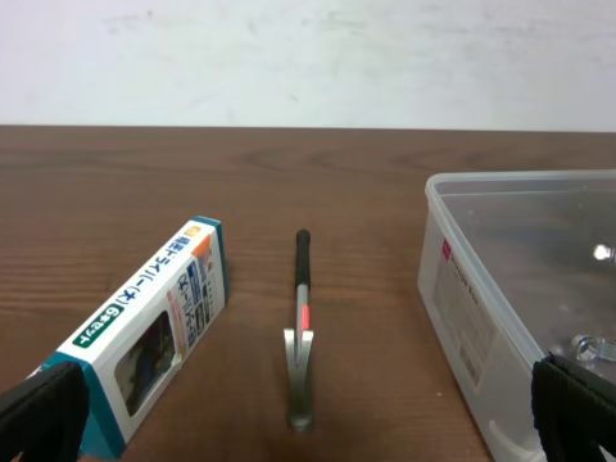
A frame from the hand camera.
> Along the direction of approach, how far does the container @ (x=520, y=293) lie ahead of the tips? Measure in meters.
0.222
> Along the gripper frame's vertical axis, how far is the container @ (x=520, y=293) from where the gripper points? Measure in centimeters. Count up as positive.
-12.9
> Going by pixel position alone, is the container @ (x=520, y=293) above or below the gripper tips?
above
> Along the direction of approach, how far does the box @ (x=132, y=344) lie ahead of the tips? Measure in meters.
0.098
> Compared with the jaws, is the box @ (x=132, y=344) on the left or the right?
left
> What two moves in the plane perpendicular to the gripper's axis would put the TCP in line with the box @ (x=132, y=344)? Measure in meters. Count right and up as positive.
[-0.100, -0.076]
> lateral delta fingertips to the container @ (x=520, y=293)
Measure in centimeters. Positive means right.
16.5
